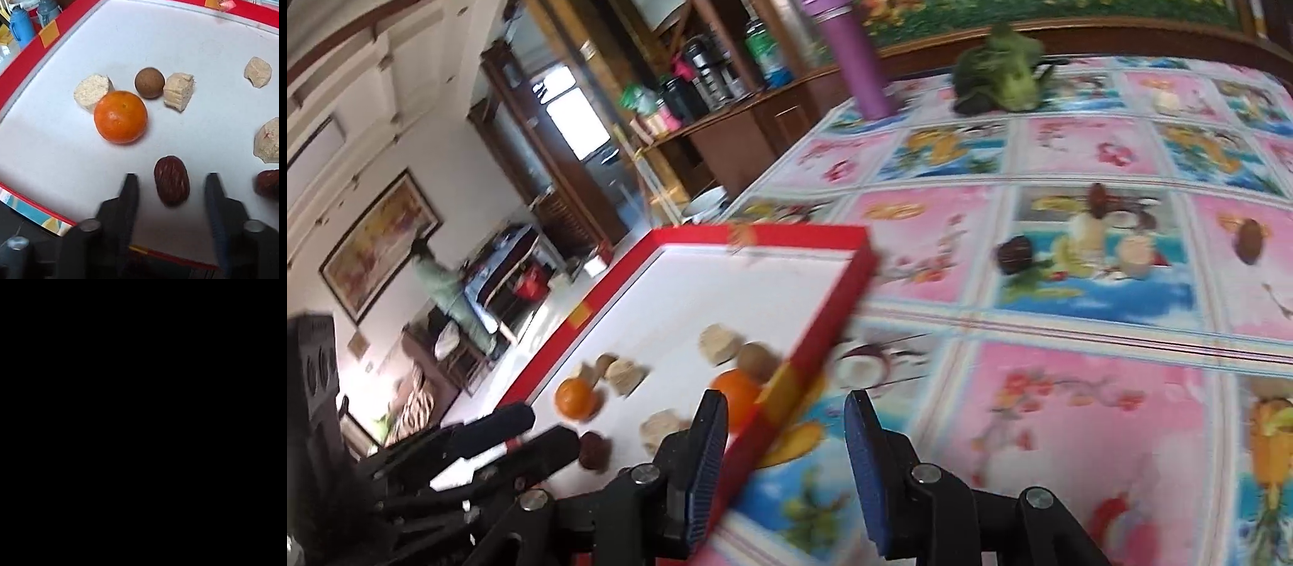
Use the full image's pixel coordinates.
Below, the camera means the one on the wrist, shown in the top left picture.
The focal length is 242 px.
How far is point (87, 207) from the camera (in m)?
0.13
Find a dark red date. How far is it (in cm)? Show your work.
Location: (172, 185)
Edge pixels: (156, 184), (188, 178)
Size in pixels = √((188 − 156)² + (184 − 178)²) = 33 px
Real size ≈ 1.8 cm
Distance from the camera = focal length × real size / size in pixels = 242 × 1.8 / 33 = 13.2 cm
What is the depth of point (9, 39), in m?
1.55
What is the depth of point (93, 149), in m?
0.15
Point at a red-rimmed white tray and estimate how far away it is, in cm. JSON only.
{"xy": [48, 34], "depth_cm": 19.1}
